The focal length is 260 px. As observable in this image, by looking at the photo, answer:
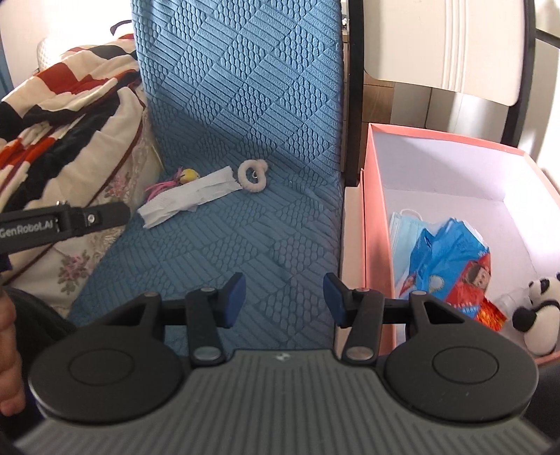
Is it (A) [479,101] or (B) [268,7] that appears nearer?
(B) [268,7]

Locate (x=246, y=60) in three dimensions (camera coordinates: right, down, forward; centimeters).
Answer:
(-5.8, -24.0, 35.3)

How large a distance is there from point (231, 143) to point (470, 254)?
16.54 inches

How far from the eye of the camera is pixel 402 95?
114.4 cm

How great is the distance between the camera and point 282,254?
34.2cm

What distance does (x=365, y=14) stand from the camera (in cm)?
27.3

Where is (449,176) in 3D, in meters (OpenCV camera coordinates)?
(0.281, -0.065, 0.377)

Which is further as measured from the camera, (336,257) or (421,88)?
(421,88)

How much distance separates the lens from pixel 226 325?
86 mm

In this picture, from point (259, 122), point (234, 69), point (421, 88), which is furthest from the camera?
point (421, 88)

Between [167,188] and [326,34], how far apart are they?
0.385 meters

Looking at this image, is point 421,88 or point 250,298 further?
point 421,88

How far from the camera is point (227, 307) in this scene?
0.087 meters

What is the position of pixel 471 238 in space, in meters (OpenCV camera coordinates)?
(0.221, 0.028, 0.249)

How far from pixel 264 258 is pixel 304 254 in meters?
0.054

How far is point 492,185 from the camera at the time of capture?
0.362 m

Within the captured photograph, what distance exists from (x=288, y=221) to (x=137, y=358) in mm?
343

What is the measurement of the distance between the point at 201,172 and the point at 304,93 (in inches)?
9.93

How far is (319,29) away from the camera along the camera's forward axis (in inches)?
11.71

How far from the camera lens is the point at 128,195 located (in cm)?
40.0

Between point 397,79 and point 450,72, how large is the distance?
95 millimetres

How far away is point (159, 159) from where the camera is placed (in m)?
0.494

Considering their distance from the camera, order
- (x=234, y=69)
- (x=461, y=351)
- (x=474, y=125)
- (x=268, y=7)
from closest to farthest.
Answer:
(x=461, y=351) → (x=268, y=7) → (x=234, y=69) → (x=474, y=125)
